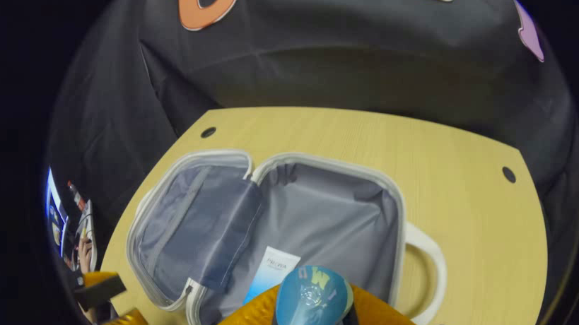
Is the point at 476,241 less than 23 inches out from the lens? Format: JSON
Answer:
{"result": true}
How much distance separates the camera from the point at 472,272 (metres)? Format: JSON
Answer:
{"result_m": 0.22}
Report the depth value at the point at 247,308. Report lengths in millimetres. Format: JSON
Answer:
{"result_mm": 93}
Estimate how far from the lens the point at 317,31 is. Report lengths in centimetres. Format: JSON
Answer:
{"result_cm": 48}
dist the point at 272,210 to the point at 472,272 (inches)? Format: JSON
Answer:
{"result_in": 13}
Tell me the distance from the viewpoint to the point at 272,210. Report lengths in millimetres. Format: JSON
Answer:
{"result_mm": 344}
